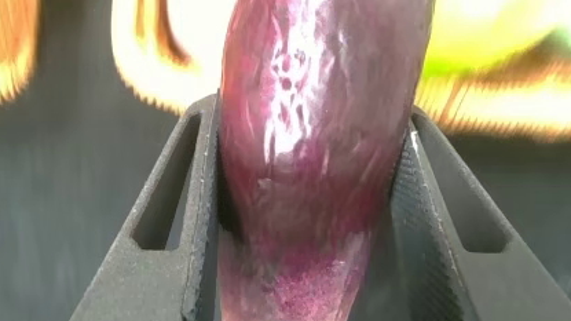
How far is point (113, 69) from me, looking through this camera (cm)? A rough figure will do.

24 cm

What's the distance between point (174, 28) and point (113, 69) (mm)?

60 mm

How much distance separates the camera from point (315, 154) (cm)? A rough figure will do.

10 cm

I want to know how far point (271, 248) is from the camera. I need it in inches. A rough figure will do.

4 in

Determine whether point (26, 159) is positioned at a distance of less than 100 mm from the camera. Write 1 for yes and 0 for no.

0

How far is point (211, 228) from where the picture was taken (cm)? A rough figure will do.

10 cm

